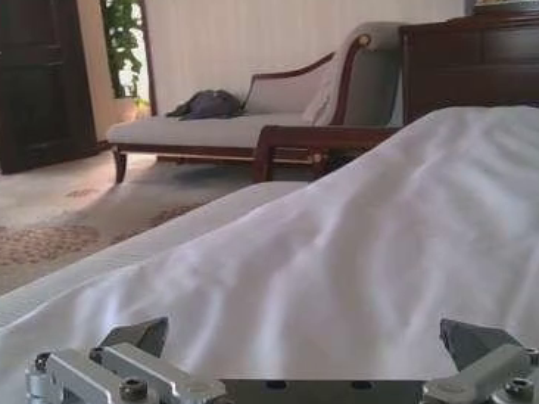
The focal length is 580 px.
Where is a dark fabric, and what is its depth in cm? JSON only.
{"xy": [211, 103], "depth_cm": 374.9}
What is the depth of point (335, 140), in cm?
158.2
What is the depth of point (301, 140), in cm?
164.8
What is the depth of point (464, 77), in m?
2.851
